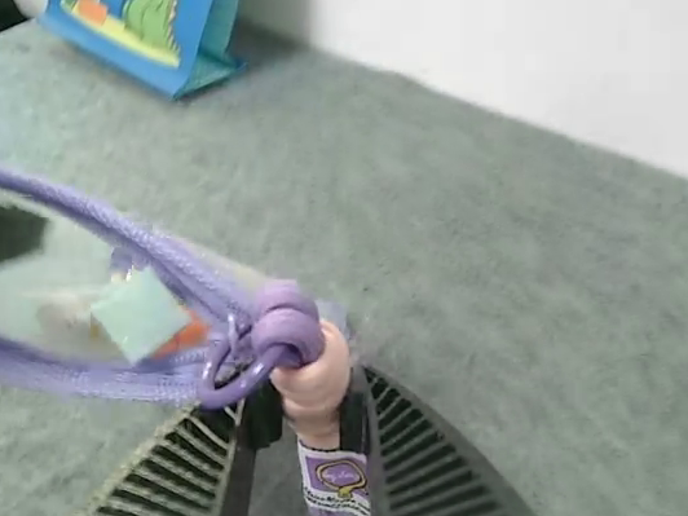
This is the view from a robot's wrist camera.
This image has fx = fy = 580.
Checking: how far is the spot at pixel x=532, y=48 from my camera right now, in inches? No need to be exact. 17 in
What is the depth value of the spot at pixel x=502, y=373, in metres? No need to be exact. 0.31 m
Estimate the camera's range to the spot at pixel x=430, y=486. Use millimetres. 90 mm
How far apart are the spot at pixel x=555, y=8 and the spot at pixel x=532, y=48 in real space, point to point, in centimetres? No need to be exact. 3 cm
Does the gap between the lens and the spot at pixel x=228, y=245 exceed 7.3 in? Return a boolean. true
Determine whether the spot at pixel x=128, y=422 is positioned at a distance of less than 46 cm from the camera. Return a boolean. true
